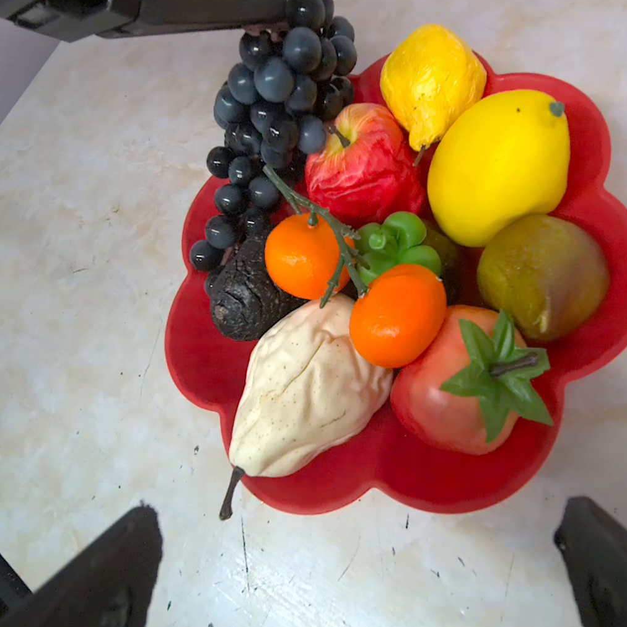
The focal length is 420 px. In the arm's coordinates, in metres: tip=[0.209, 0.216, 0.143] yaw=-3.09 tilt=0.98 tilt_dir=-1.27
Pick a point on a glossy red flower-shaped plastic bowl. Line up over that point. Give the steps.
Glossy red flower-shaped plastic bowl: pixel (435, 481)
Where the gripper would land: (453, 525)
Offset right in the picture ≈ 0.001 m
Offset up in the picture ≈ 0.015 m
Picture right, in the arm's axes = (cos(yaw), sin(yaw)) = (cos(-3.09), sin(-3.09)) = (-0.999, -0.052)
Picture up, in the arm's axes = (-sin(yaw), cos(yaw)) = (0.052, -0.999)
Move = offset right × picture right + offset up × picture up = 0.001 × (-0.999, -0.052) + 0.015 × (0.052, -0.999) = (0.000, -0.015) m
Goal = tip + move = (0.209, 0.216) + (0.000, -0.015) = (0.209, 0.201) m
Length of the move = √(0.000² + (-0.015)²) = 0.015 m
Lined up already (within 0.02 m)? 0.015 < 0.02, so yes
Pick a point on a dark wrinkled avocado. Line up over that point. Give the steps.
Dark wrinkled avocado: pixel (249, 302)
Where the gripper would land: (453, 525)
Offset right in the picture ≈ -0.085 m
Offset up in the picture ≈ 0.094 m
Picture right, in the arm's axes = (cos(yaw), sin(yaw)) = (cos(-3.09), sin(-3.09)) = (-0.999, -0.052)
Picture up, in the arm's axes = (-sin(yaw), cos(yaw)) = (0.052, -0.999)
Move = offset right × picture right + offset up × picture up = -0.085 × (-0.999, -0.052) + 0.094 × (0.052, -0.999) = (0.090, -0.089) m
Goal = tip + move = (0.209, 0.216) + (0.090, -0.089) = (0.299, 0.127) m
Length of the move = √(0.090² + (-0.089)²) = 0.127 m
Lined up already (within 0.02 m)? 0.127 ≥ 0.02, so no
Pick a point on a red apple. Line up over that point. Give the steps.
Red apple: pixel (361, 176)
Where the gripper would land: (453, 525)
Offset right in the picture ≈ -0.026 m
Offset up in the picture ≈ 0.158 m
Picture right, in the arm's axes = (cos(yaw), sin(yaw)) = (cos(-3.09), sin(-3.09)) = (-0.999, -0.052)
Picture up, in the arm's axes = (-sin(yaw), cos(yaw)) = (0.052, -0.999)
Move = offset right × picture right + offset up × picture up = -0.026 × (-0.999, -0.052) + 0.158 × (0.052, -0.999) = (0.034, -0.156) m
Goal = tip + move = (0.209, 0.216) + (0.034, -0.156) = (0.243, 0.060) m
Length of the move = √(0.034² + (-0.156)²) = 0.160 m
Lined up already (within 0.02 m)? 0.160 ≥ 0.02, so no
